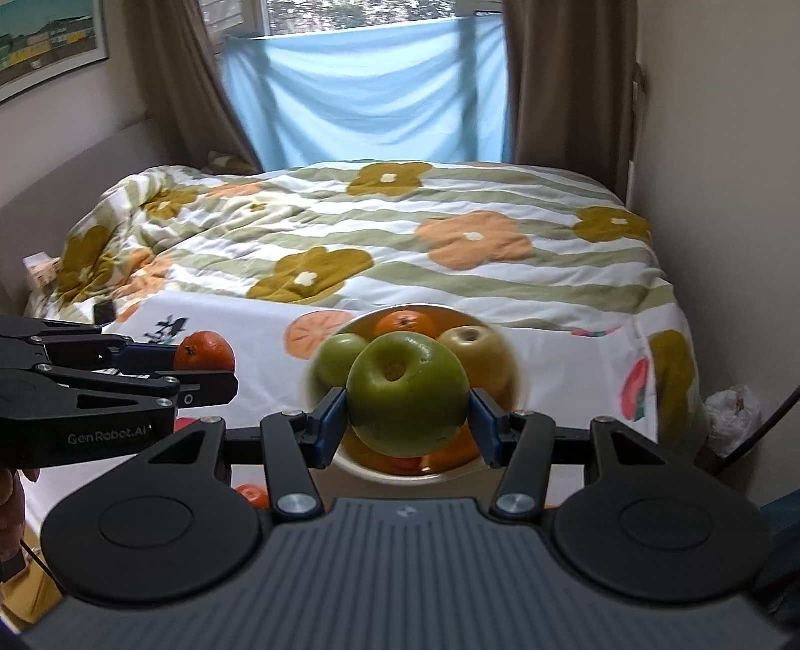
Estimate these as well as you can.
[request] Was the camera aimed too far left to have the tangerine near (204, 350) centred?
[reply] no
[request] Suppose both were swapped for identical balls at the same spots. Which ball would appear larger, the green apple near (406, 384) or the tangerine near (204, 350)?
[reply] the green apple
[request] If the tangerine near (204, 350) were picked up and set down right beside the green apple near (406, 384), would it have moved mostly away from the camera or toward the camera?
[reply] toward the camera
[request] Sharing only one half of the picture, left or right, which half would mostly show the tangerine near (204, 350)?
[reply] left
